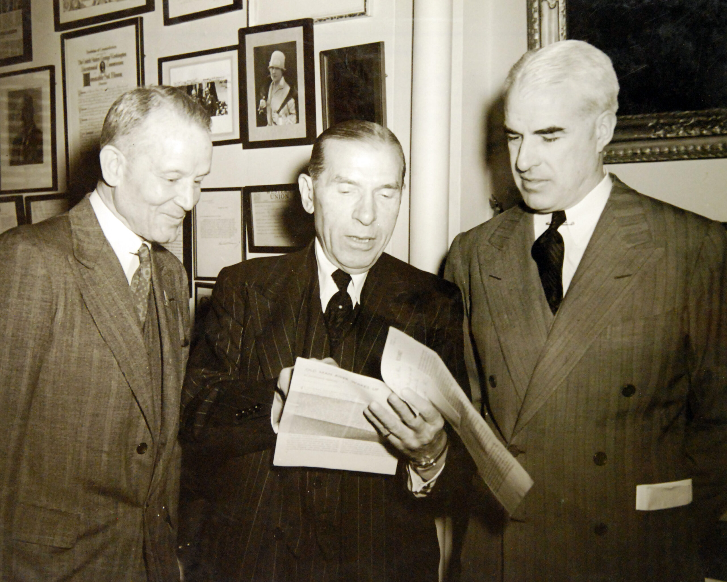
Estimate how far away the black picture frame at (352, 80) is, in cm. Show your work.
Edge pixels: (381, 41), (381, 125)
Real span ≈ 36.9 cm
Apparent span = 125 − 41 = 84 px
Focal length ≈ 500 px
Depth = focal length × real span ÷ apparent span = 500 × 36.9 ÷ 84 = 219.6 cm
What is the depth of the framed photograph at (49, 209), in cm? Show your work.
Edge pixels: (25, 210), (69, 206)
Real span ≈ 27.2 cm
Apparent span = √((69 − 25)² + (210 − 206)²) = 44 px
Depth = focal length × real span ÷ apparent span = 500 × 27.2 ÷ 44 = 309.1 cm
